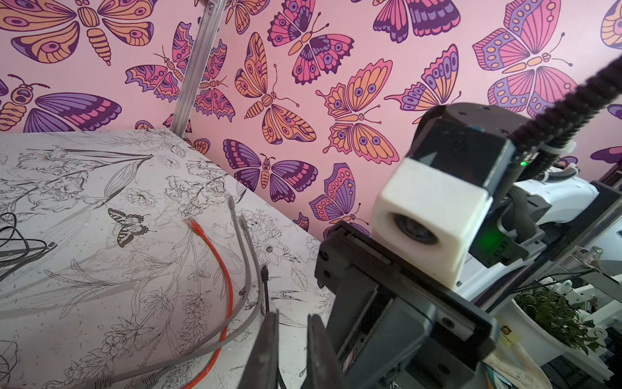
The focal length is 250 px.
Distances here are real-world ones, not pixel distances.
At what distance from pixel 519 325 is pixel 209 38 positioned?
1.116 meters

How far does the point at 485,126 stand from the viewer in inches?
3.99

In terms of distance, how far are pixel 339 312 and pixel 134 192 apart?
0.515 meters

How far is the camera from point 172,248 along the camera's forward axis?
0.429 metres

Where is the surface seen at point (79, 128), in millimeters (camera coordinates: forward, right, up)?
(539, -550, 148)

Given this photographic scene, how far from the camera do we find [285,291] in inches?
19.62

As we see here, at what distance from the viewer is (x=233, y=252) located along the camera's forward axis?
50.4cm

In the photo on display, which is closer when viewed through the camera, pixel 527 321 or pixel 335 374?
pixel 335 374

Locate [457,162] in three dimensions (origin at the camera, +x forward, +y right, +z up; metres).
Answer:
(0.093, 0.052, 0.011)

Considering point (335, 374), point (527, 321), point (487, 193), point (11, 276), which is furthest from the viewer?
point (527, 321)

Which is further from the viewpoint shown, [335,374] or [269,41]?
[269,41]

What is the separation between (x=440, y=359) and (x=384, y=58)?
62.1 centimetres

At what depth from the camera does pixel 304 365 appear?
39.9 cm

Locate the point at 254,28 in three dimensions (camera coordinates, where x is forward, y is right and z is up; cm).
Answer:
(67.6, -16.2, 44.0)

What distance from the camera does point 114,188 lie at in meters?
0.462

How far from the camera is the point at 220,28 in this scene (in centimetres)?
70.2

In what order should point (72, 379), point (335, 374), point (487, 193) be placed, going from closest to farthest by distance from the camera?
point (335, 374) < point (487, 193) < point (72, 379)

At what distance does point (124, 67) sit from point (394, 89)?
0.665 m

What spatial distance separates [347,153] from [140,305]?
1.814ft

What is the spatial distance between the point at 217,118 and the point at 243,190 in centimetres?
25.0

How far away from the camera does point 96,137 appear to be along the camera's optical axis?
1.796 feet

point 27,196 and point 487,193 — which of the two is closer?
point 487,193

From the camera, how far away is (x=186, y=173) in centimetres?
63.3
